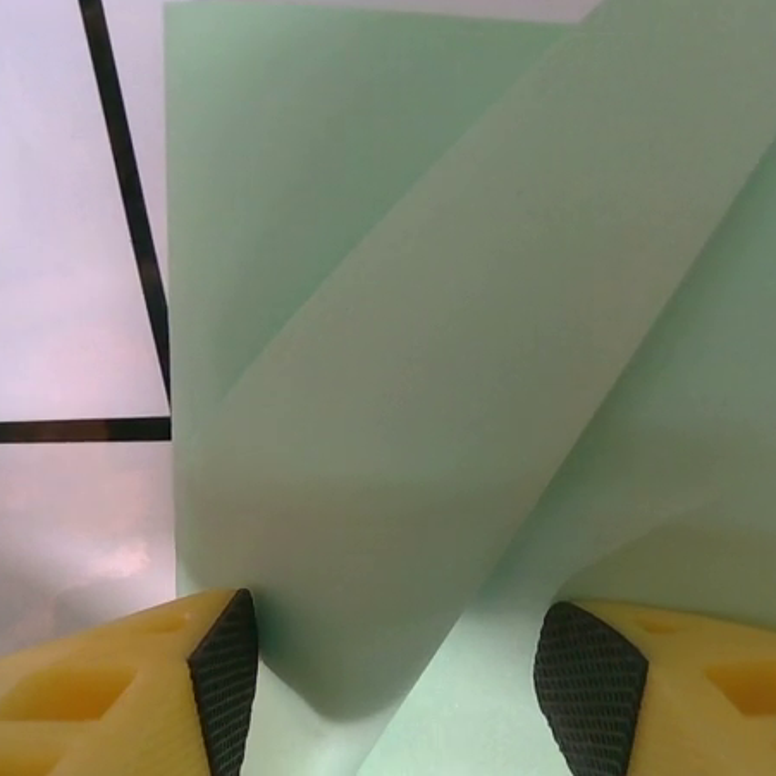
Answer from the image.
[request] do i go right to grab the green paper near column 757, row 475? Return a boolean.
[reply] True
